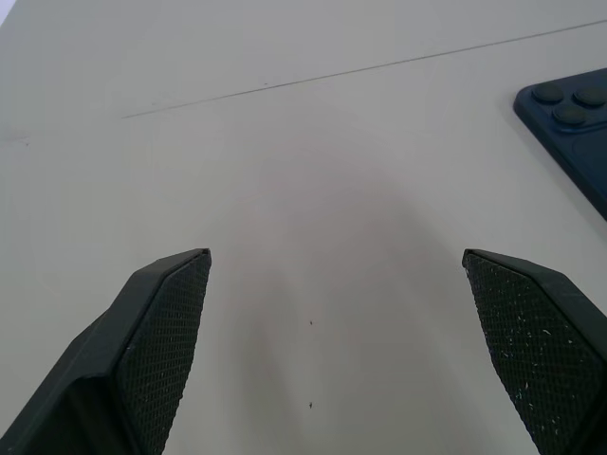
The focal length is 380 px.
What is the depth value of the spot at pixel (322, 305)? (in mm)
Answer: 147mm.
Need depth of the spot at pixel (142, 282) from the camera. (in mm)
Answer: 72mm.
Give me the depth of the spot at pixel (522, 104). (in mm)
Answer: 200mm.
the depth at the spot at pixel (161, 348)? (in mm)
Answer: 68mm.
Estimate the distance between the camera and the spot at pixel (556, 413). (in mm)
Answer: 64mm.
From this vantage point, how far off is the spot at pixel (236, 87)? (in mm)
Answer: 230mm.
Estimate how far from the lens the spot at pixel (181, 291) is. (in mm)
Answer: 79mm.
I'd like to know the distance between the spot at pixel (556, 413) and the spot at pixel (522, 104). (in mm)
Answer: 183mm.
